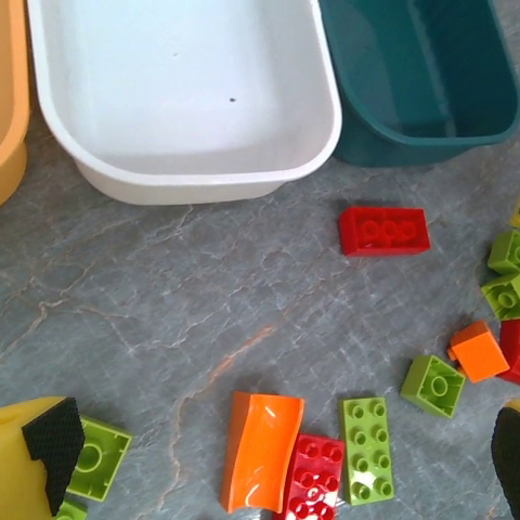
Question: Is the orange curved brick near (260, 450) left or right of the robot hand? Tell me briefly.
Answer: I'd say left.

Question: how far ahead of the gripper tips is the lime plate near (366, 450) along its axis
Tell me briefly.
Answer: Looks like 12.5 cm.

Question: camera view, up or down, to get the fingers pointed at the orange curved brick near (260, 450)
Tell me briefly.
Answer: Shift down, then it points at the orange curved brick near (260, 450).

Question: What is the fingertip distance to the lone red brick near (382, 230)? Tell me briefly.
Answer: Something like 23.2 cm.

Question: wrist cam: the lime plate near (366, 450) above or below the jaws' center line, how far
Tell me briefly.
Answer: Approximately 15.7 cm down.

Question: How far away along the pointing direction is the orange curved brick near (260, 450) from the gripper fingertips? Tell me briefly.
Answer: Something like 9.7 cm.

